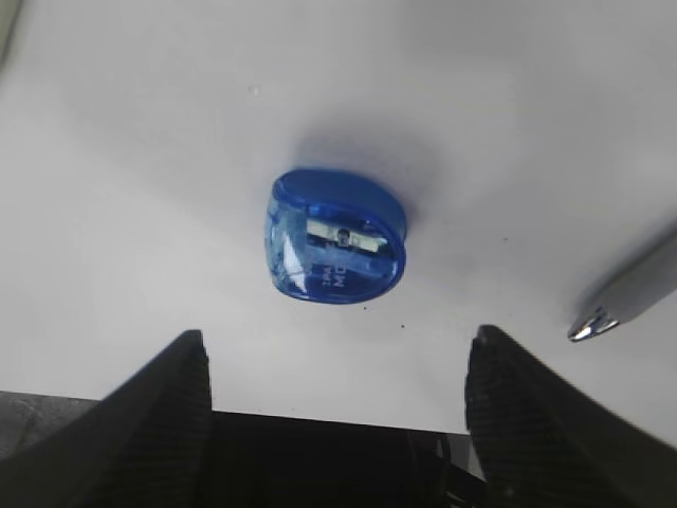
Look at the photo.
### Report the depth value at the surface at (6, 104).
0.150 m

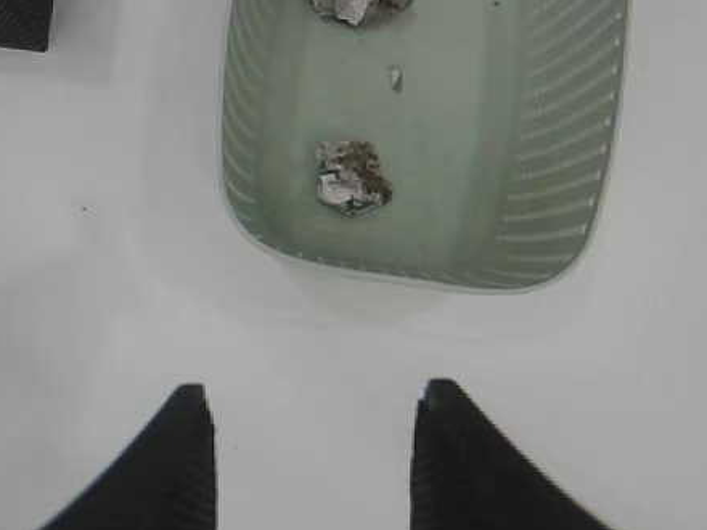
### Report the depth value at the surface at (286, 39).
0.394 m

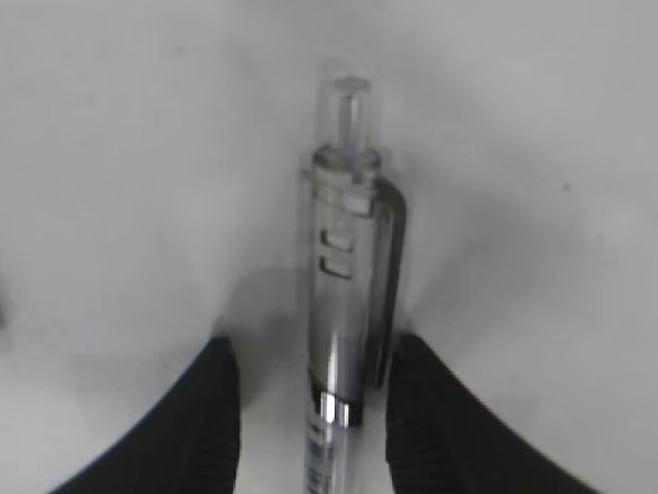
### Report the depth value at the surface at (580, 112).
0.097 m

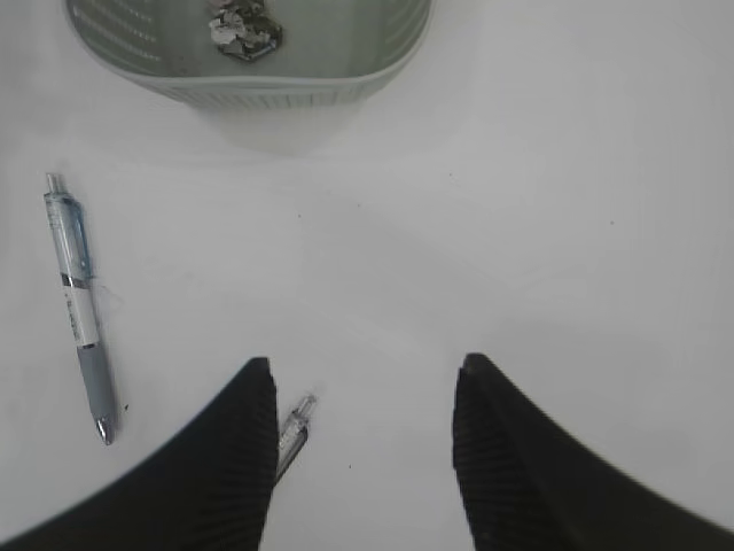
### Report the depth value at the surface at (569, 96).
0.331 m

